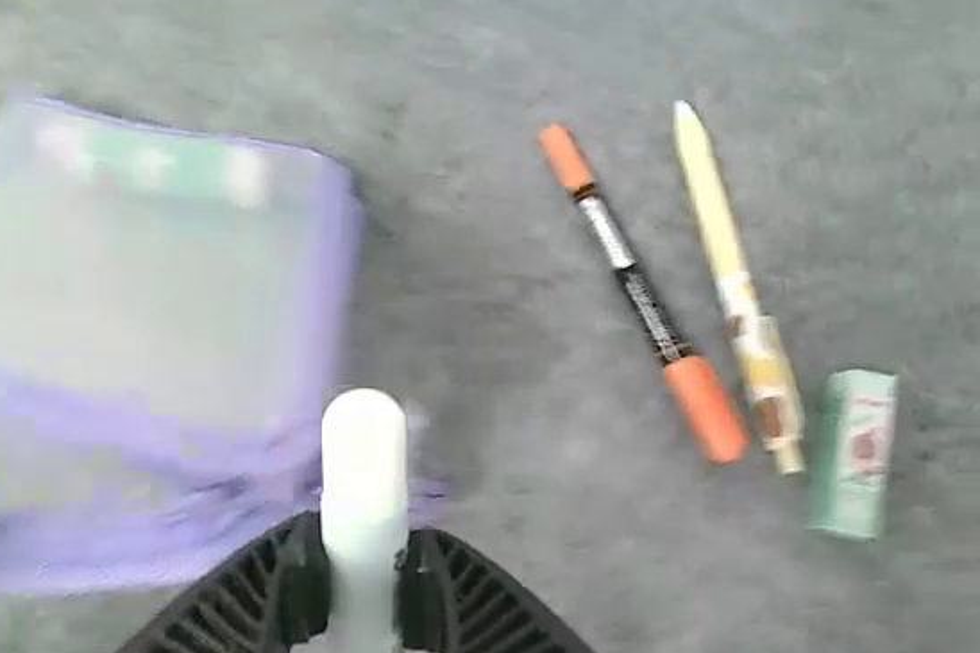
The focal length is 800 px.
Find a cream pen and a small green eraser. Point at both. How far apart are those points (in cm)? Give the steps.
Cream pen: at (730, 281), depth ≈ 30.0 cm
Small green eraser: at (855, 451), depth ≈ 28.7 cm
Gap in the image plane ≈ 7.4 cm
Depth gap = 30.0 − 28.7 = 1.3 cm
Total distance = √(gap in the image plane² + depth gap²) = √(7.4² + 1.3²) = 7.5 cm
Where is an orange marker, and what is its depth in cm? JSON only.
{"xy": [641, 315], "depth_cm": 30.4}
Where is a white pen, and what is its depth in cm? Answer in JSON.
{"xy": [367, 471], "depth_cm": 11.9}
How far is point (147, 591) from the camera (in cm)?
30.1
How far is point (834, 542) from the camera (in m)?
0.298
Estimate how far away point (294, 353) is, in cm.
30.7
